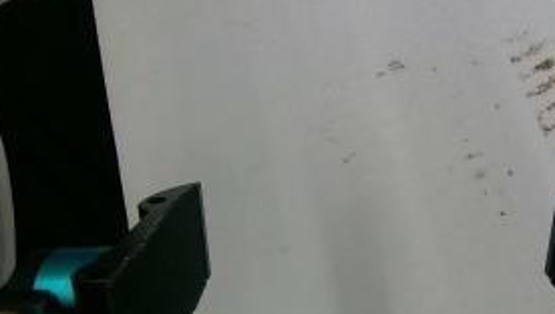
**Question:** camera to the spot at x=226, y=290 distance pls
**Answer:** approximately 0.222m

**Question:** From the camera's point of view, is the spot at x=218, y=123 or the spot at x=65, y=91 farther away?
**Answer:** the spot at x=65, y=91

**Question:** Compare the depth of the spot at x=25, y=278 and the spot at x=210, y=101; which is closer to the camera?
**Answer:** the spot at x=25, y=278

